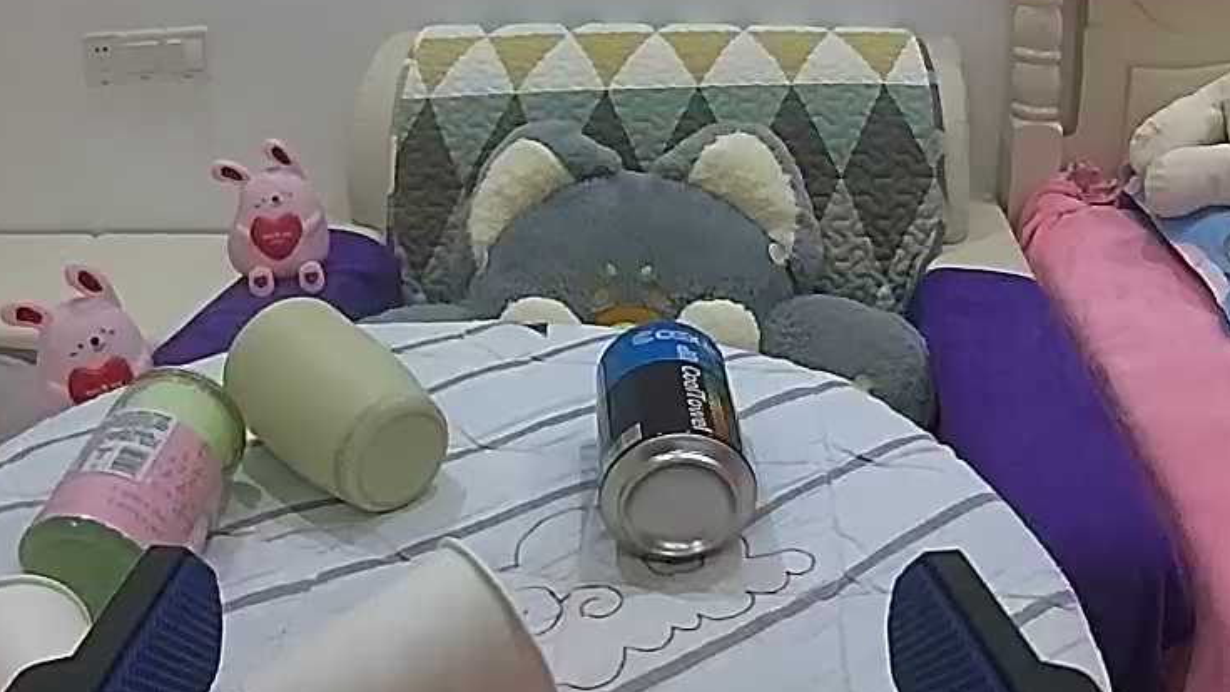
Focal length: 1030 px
Operator: How far away from the viewer does the white cup at (433, 669) sit (metres)?
Robot: 0.299
Operator: How far away from the viewer does the blue can sit (metres)?
Robot: 0.408
Operator: Is the blue can small enough across to fit a 0.1 meters opening?
Robot: yes
